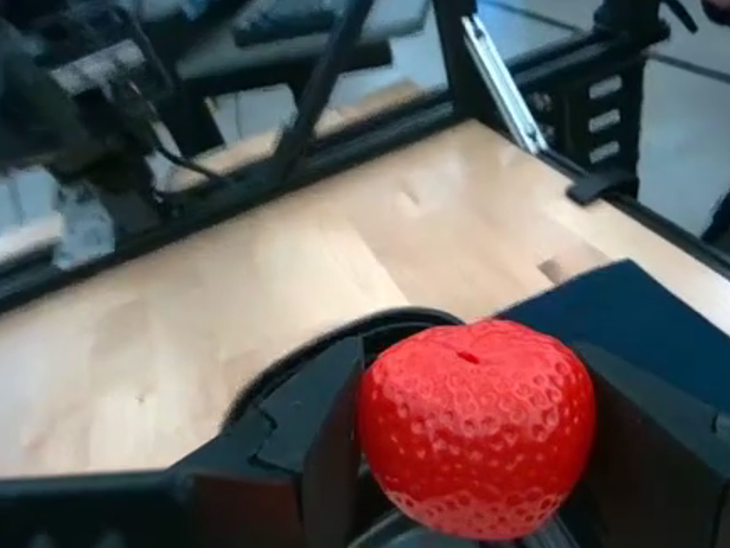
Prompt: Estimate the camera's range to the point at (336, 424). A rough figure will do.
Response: The camera is 8 cm from the point at (336, 424).

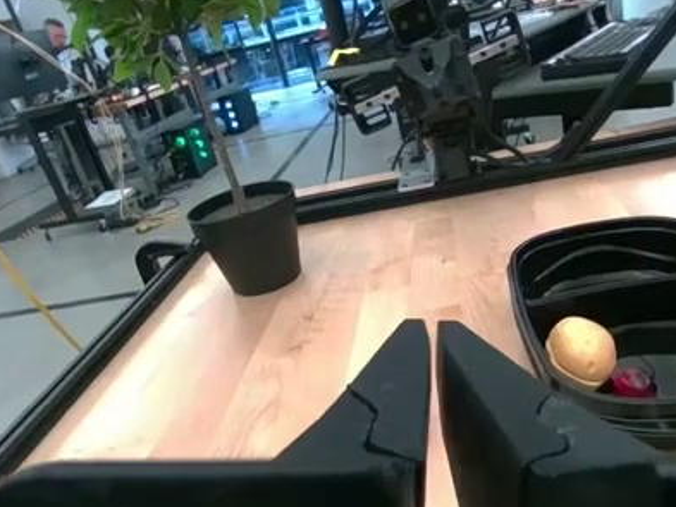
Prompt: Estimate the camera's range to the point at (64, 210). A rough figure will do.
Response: The camera is 486 cm from the point at (64, 210).

